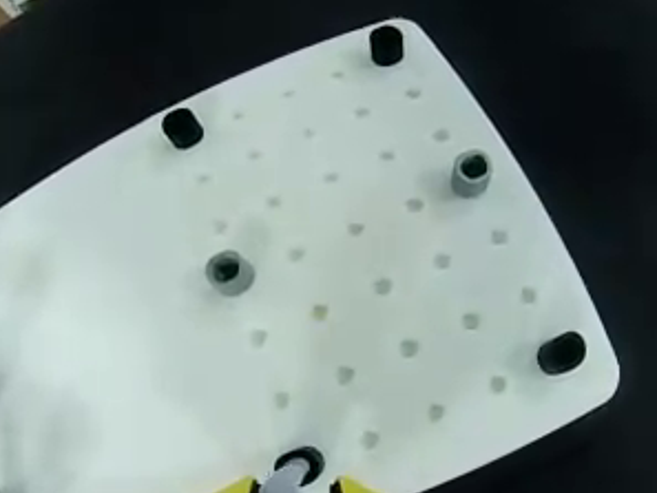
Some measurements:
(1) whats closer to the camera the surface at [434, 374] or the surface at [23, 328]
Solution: The surface at [434, 374].
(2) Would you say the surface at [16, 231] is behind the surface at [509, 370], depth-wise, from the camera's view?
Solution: Yes.
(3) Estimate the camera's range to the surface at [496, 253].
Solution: 5.4 inches.
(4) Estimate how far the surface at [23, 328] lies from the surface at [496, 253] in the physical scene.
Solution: 6.7 inches.
